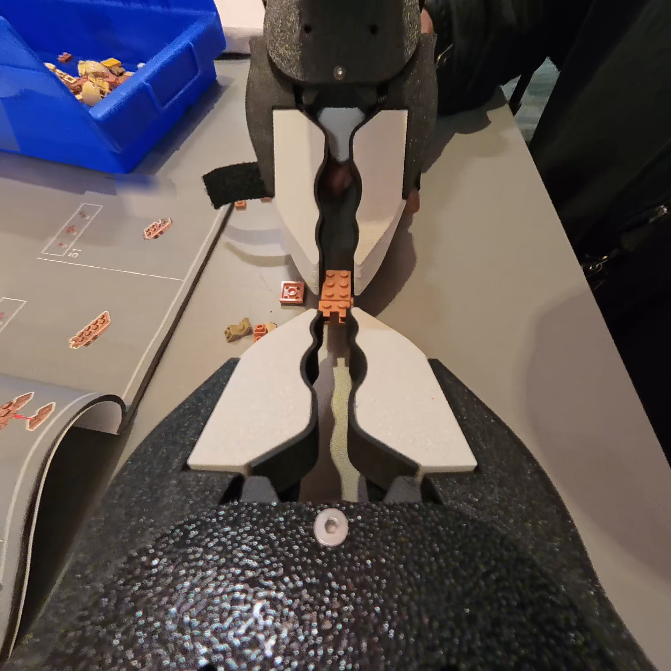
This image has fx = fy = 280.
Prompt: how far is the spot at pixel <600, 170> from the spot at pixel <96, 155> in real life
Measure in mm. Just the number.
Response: 394

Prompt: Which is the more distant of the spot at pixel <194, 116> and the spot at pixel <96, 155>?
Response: spot at pixel <194, 116>

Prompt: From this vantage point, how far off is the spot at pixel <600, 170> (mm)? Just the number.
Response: 206

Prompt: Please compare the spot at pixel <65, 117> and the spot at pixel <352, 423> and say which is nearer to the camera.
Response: spot at pixel <352, 423>

